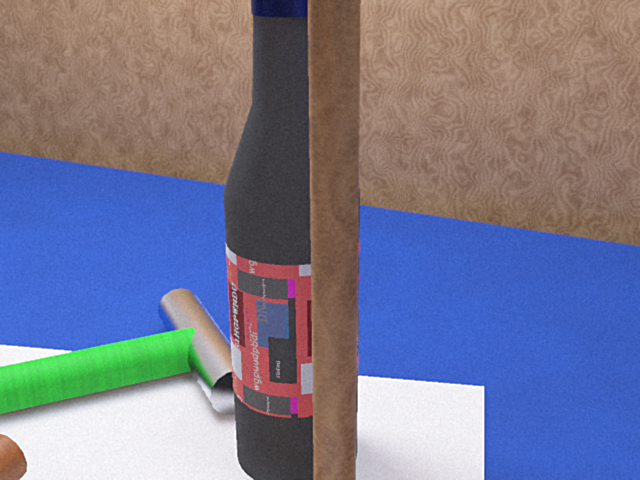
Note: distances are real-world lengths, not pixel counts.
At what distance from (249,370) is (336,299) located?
9.2 centimetres

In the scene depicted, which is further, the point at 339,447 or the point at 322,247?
the point at 339,447

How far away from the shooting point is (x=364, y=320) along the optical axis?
56.2cm

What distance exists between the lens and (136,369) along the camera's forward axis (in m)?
0.48

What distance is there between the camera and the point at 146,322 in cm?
56.2

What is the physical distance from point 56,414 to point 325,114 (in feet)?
0.87

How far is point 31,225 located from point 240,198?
422mm

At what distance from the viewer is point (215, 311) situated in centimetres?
57.6

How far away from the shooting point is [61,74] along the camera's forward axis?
0.89m

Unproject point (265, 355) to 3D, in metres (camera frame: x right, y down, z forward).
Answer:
(-0.024, 0.051, 0.379)

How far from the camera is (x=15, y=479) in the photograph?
39.8 cm

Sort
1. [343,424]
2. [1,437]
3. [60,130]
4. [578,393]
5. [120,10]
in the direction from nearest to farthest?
[343,424]
[1,437]
[578,393]
[120,10]
[60,130]

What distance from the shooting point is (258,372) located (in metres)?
0.38

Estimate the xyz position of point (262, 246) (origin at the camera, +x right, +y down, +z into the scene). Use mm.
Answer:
(-24, 3, 359)

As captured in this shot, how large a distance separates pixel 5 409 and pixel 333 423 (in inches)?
8.32

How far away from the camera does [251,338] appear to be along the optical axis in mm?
380

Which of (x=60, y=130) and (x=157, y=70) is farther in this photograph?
(x=60, y=130)

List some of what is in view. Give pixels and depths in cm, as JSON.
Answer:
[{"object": "bottle", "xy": [274, 254], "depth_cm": 35.9}]
